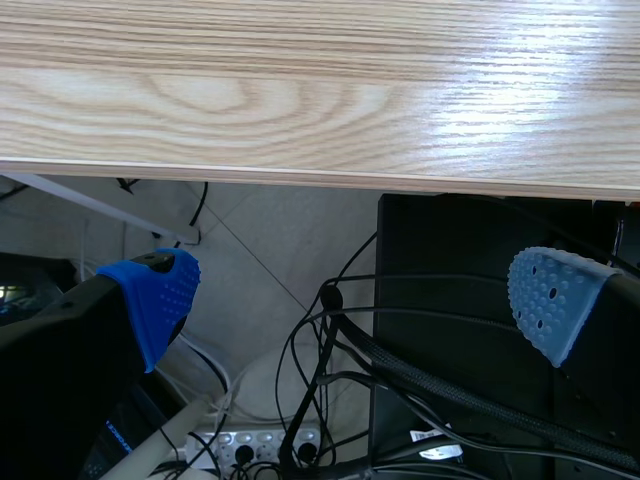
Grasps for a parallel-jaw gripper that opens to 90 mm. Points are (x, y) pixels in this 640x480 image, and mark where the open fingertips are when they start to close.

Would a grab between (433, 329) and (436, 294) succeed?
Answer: Yes

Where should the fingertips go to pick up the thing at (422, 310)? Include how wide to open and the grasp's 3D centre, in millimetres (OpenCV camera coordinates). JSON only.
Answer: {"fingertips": [[440, 329], [443, 297]], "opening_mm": 27, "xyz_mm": [101, 55, 335]}

